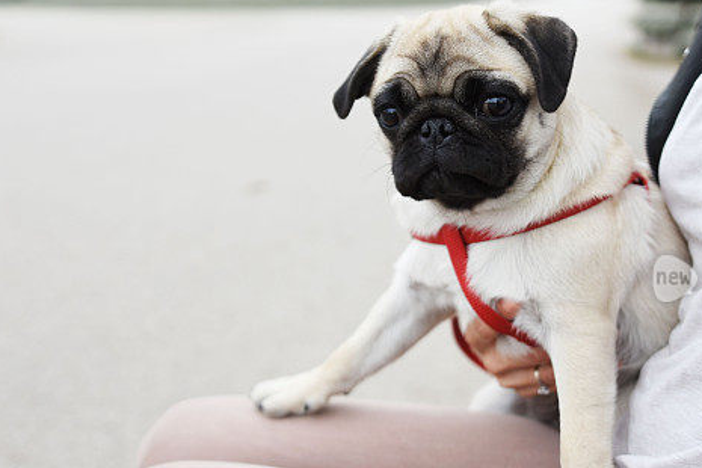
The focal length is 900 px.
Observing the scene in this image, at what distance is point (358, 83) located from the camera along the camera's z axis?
207cm

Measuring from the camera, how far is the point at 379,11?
25.7m

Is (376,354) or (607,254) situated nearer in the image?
(607,254)

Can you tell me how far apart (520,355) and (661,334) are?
0.28m

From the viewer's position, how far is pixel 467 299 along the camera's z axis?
1.76 meters

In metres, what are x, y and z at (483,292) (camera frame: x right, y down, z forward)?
(0.26, 0.11, 1.71)

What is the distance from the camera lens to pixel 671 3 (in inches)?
564

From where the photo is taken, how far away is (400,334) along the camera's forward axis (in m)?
1.99

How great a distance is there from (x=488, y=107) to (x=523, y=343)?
48cm

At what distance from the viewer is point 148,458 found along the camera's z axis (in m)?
1.79

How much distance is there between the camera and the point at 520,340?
1.79 m

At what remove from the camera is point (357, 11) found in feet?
86.6

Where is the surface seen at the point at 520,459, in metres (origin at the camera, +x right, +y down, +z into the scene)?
(0.33, 0.44, 1.70)

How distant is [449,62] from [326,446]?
2.70 feet

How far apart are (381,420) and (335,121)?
685 centimetres

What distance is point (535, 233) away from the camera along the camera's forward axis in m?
1.72

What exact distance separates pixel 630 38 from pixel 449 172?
16.6 m

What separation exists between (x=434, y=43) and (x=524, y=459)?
2.89 ft

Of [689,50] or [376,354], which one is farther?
[376,354]

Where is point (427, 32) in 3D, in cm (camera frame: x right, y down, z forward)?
(17, -43, 195)
